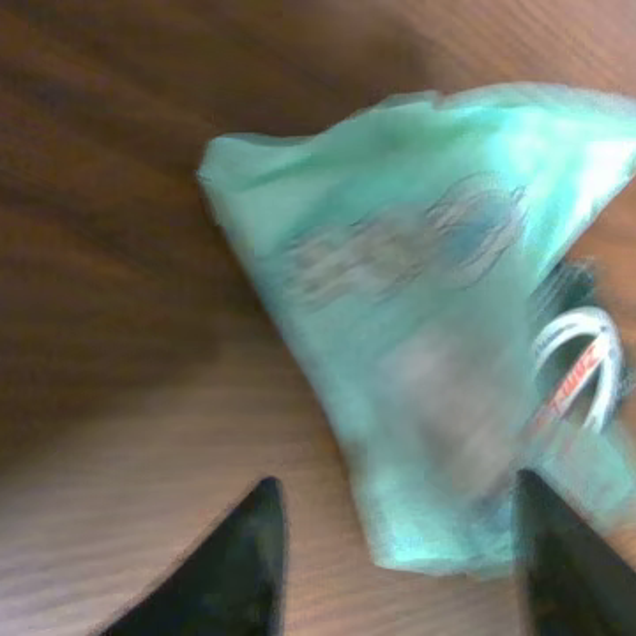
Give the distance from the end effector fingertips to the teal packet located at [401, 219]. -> 2.5 inches
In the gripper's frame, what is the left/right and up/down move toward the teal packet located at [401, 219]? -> 0.1 inches to the right, 1.5 inches up
